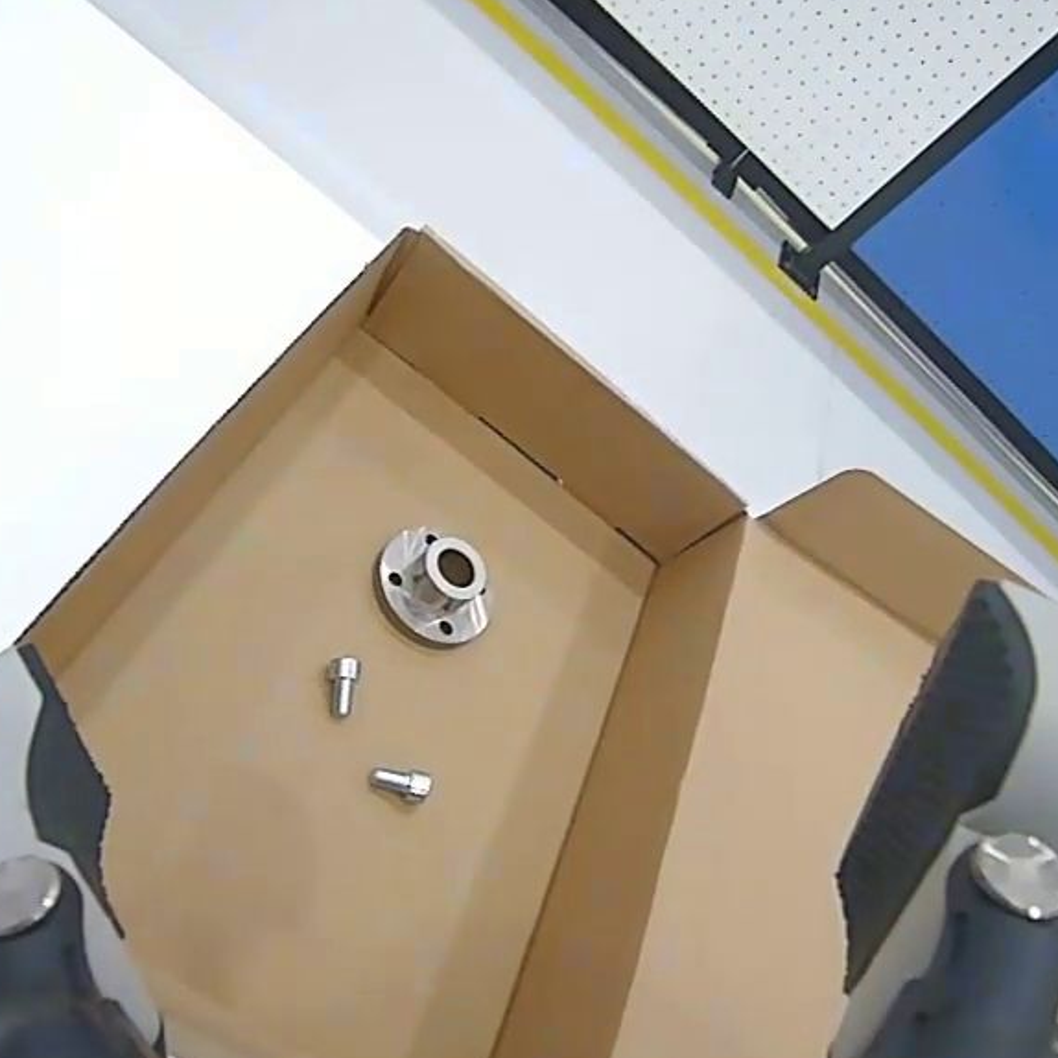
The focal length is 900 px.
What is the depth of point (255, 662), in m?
0.321
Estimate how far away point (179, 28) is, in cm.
117.7
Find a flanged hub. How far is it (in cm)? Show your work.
Location: (430, 588)
Edge pixels: (434, 531), (434, 647)
Span in pixels = 647 − 531 = 116 px
Real span ≈ 4.6 cm
Depth = focal length × real span ÷ span in pixels = 900 × 4.6 ÷ 116 = 35.7 cm
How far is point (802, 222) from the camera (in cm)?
161.7
